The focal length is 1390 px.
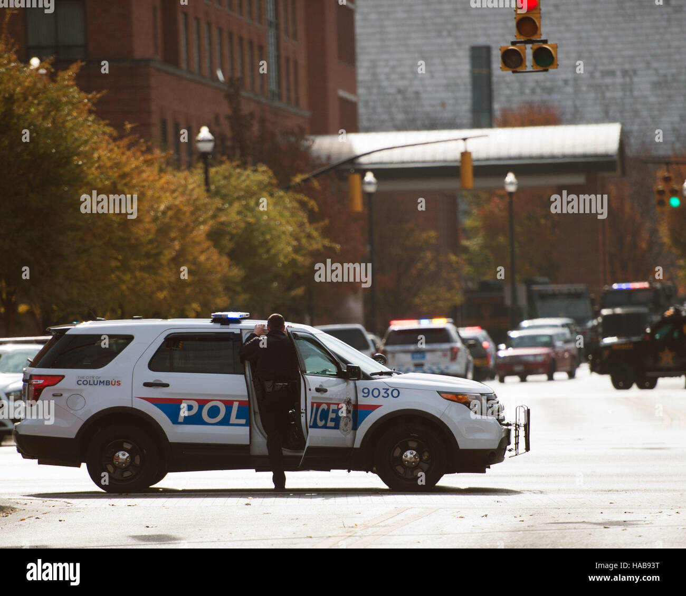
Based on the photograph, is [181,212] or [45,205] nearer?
[45,205]

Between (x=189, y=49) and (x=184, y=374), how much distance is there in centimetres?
4640

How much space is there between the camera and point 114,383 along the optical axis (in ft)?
44.5

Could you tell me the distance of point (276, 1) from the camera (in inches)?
2822

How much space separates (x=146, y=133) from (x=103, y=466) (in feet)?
129

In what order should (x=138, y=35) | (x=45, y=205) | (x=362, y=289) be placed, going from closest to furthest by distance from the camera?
(x=45, y=205) < (x=138, y=35) < (x=362, y=289)

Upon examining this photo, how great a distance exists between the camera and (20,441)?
45.1 ft

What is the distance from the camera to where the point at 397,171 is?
2803 inches

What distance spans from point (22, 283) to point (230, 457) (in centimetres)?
1524

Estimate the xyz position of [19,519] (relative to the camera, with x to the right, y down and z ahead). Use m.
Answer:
(-2.71, 1.86, 11.65)

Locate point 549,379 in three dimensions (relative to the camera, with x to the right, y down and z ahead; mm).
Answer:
(6329, 2504, 42688)

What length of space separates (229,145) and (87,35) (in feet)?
21.9

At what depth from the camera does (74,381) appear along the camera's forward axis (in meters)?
13.6

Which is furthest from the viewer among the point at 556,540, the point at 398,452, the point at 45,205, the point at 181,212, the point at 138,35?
the point at 138,35

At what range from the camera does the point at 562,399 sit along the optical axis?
30.9 meters

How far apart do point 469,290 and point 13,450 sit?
5142 centimetres

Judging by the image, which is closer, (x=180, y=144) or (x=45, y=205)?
(x=45, y=205)

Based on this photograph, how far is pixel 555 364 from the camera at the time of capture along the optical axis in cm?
4284

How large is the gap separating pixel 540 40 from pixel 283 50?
57.3 metres

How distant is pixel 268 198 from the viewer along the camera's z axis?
4138 centimetres

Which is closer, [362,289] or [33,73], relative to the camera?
[33,73]

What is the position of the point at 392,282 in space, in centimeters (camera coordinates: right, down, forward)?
(266, -81, 7506)

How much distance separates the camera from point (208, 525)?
11.0 metres
